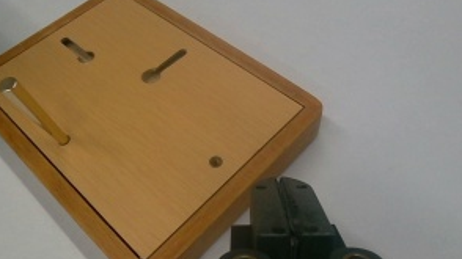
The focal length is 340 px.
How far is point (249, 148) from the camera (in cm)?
16.1
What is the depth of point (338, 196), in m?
0.17
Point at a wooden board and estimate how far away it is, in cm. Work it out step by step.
Location: (179, 135)
Endpoints: (55, 195), (214, 36)
Span in pixels = sqrt((214 - 55)**2 + (195 - 36)**2) = 225 px
Actual span ~ 12.0 cm
Depth = focal length * actual span / span in pixels = 340 * 12.0 / 225 = 18.1 cm
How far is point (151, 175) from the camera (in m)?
0.16
